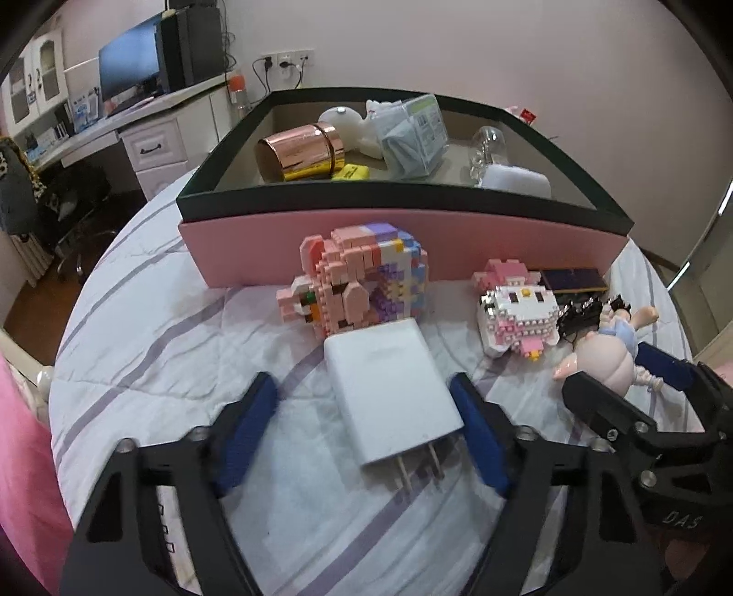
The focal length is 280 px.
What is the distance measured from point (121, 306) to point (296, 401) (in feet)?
0.42

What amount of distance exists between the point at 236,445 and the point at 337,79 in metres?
1.36

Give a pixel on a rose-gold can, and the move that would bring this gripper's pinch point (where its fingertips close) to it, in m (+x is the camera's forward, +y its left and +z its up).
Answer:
[298, 154], offset (0.036, 0.041, 0.133)

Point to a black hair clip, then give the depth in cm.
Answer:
(582,312), 13.2 cm

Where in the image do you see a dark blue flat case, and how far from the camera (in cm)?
(573, 280), 14.3 cm

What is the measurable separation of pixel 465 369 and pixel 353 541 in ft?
0.29

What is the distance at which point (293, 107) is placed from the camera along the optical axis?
249mm

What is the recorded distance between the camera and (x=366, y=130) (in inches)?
8.15

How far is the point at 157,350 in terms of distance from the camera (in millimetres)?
113

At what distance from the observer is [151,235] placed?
0.17m

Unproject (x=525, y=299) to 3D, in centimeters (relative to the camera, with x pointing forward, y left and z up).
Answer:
(11.7, -7.8, 0.1)

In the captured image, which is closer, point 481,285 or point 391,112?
point 481,285

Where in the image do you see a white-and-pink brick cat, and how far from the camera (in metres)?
(518, 317), 0.112 metres

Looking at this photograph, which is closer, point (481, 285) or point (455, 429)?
point (455, 429)

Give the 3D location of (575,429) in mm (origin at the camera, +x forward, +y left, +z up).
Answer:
(99, -107, -63)

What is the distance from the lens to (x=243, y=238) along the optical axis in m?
0.12

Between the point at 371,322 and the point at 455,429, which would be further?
the point at 371,322

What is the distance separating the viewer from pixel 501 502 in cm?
8.2

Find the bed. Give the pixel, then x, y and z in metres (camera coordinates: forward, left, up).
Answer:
[151, 330], at (0.119, 0.110, -0.015)

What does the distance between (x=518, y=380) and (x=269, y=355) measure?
117 millimetres

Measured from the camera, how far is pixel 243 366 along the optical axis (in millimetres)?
115

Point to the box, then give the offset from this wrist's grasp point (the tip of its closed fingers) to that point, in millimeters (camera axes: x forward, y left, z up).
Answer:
[489, 240], offset (-1, -65, 66)

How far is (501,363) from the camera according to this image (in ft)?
0.40
